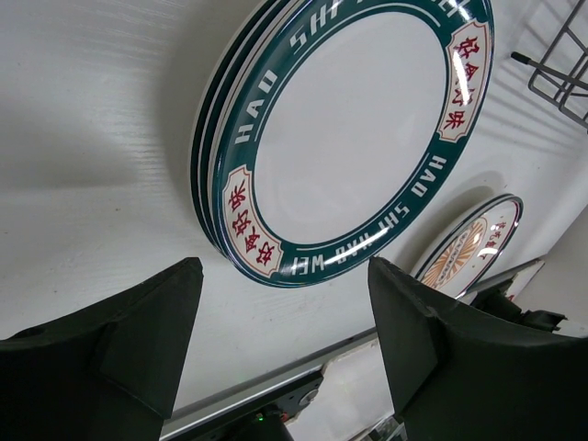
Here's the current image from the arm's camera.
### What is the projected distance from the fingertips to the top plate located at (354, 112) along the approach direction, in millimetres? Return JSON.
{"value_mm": 89}

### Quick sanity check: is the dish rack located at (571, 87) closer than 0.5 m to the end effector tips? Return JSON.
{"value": true}

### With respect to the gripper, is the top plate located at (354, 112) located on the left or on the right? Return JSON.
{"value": "right"}

